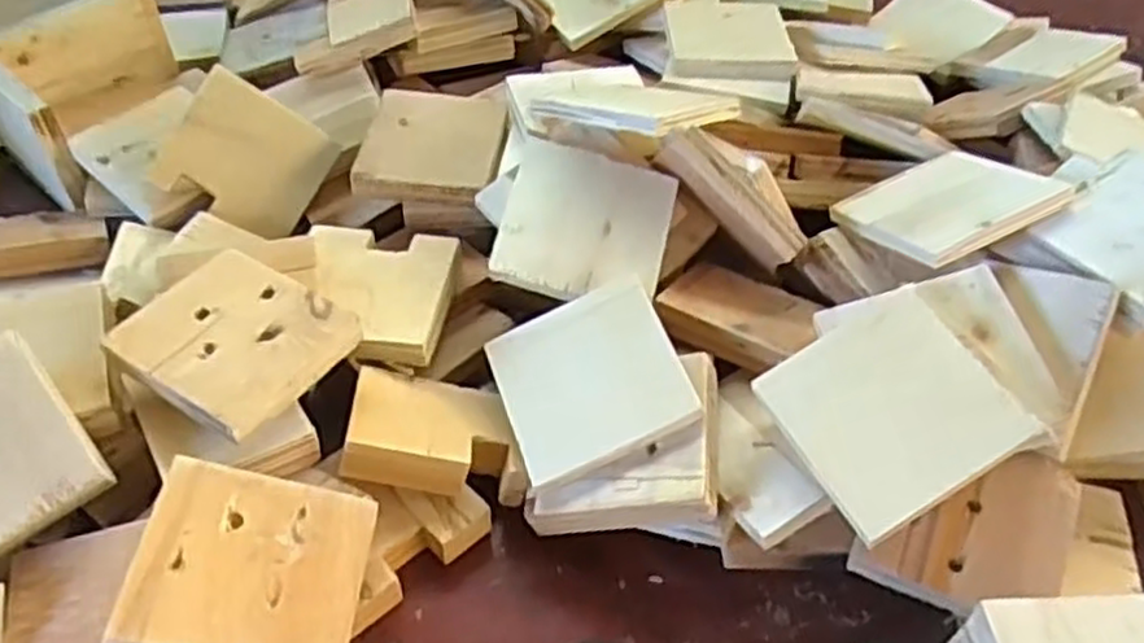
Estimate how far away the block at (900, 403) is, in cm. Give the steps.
Edge pixels: (810, 474), (981, 361)
True size ≈ 9.3 cm
Size in the image = sqrt((981 - 810)^2 + (474 - 361)^2) = 205 px
Focal length ≈ 920 px
Distance from the camera = focal length * true size / size in the image = 920 * 9.3 / 205 = 41.7 cm
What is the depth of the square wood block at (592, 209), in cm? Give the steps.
Edge pixels: (483, 211), (664, 255)
True size ≈ 10.3 cm
Size in the image = sqrt((664 - 483)^2 + (255 - 211)^2) = 186 px
Distance from the camera = focal length * true size / size in the image = 920 * 10.3 / 186 = 50.9 cm
